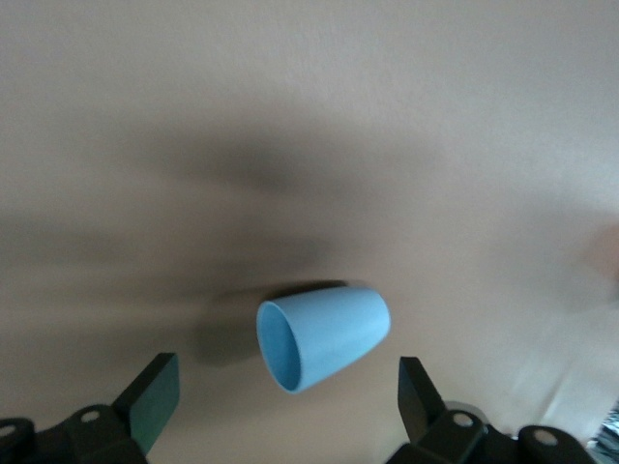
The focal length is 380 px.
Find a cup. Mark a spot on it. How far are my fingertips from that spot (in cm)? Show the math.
Where the fingertips would meet: pixel (288, 377), depth ~ 16.4 cm
Cup: pixel (323, 333), depth ~ 29.2 cm
Ahead = object depth - fingertip depth = 29.2 - 16.4 = 12.8 cm
Right of the fingertips ~ 1.9 cm
Down from the fingertips ~ 1.4 cm
Straight-line distance = sqrt(ahead**2 + right**2 + down**2) = sqrt(12.8**2 + 1.9**2 + 1.4**2) = 13.0 cm
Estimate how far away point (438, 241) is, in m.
0.421
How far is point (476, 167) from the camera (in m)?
0.405
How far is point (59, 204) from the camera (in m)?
0.225
